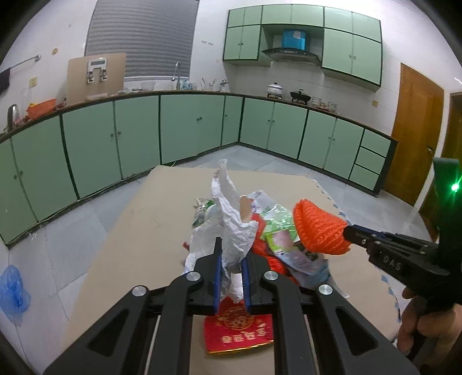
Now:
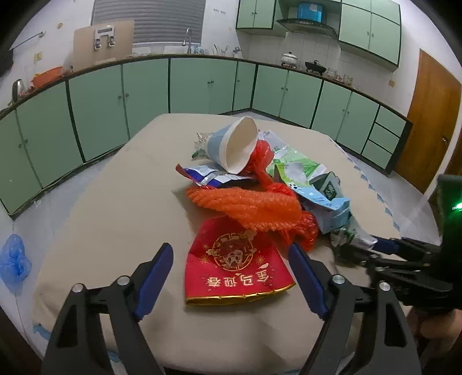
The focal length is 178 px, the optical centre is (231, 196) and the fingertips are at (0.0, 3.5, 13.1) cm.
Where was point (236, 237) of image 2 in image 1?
[240, 308]
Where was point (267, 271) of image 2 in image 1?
[265, 328]
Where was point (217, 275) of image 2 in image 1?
[228, 334]
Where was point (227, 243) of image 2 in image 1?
[233, 313]
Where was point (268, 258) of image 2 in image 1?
[265, 319]
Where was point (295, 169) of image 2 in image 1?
[282, 236]
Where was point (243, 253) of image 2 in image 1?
[246, 317]
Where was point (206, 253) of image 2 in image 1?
[218, 319]
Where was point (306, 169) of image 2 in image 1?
[292, 234]
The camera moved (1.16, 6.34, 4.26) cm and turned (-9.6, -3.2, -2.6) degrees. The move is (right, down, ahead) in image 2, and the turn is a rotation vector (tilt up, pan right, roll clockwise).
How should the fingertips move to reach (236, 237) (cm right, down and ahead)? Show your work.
In image 1: (240, 308)
Lens distortion: too large to triangulate
Depth ≈ 15.2 cm
Right of the camera = (x - centre x) * depth / focal length = (236 - 231) * 15.2 / 178 = 0.4 cm
Down from the camera = (y - centre y) * depth / focal length = (237 - 196) * 15.2 / 178 = 3.5 cm
From the fingertips = (right, down, depth) - fingertips = (0.4, 3.5, 15.2) - (0.0, 3.5, 13.1) = (0.4, 0.0, 2.1) cm
Between the fingers? no
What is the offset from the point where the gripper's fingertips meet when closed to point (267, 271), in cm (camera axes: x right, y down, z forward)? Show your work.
In image 1: (265, 328)
Lens distortion: too large to triangulate
Depth ≈ 14.2 cm
Right of the camera ≈ 3.1 cm
Down from the camera ≈ 6.5 cm
From the fingertips = (right, down, depth) - fingertips = (3.1, 6.5, 14.2) - (0.0, 3.5, 13.1) = (3.1, 3.0, 1.1) cm
Between the fingers? no
